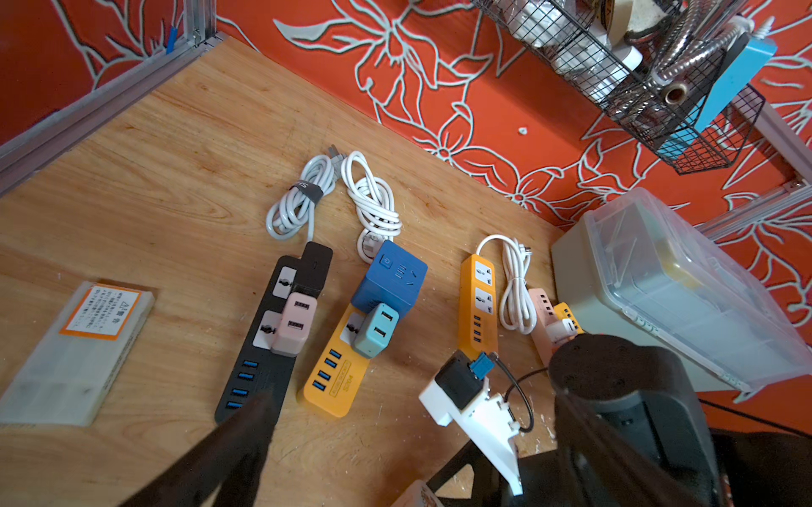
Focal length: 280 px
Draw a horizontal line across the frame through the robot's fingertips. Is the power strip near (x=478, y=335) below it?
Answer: No.
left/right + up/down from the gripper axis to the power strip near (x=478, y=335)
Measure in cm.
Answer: To center the power strip near (x=478, y=335) on the tool axis, the gripper moves 9.6 cm to the right and 19.6 cm down.
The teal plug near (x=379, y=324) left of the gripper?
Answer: yes
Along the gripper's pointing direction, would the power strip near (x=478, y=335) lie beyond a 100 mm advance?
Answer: yes
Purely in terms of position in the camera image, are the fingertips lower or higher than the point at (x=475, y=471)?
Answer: The fingertips are higher in the camera image.
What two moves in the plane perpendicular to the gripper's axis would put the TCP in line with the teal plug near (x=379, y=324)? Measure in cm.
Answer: To line the gripper up with the teal plug near (x=379, y=324) in its own frame, it should move 3.0 cm to the left and 10.5 cm down.
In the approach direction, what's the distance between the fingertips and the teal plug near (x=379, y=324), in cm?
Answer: The teal plug near (x=379, y=324) lies ahead of the gripper tips, along the gripper axis, by 15.7 cm.
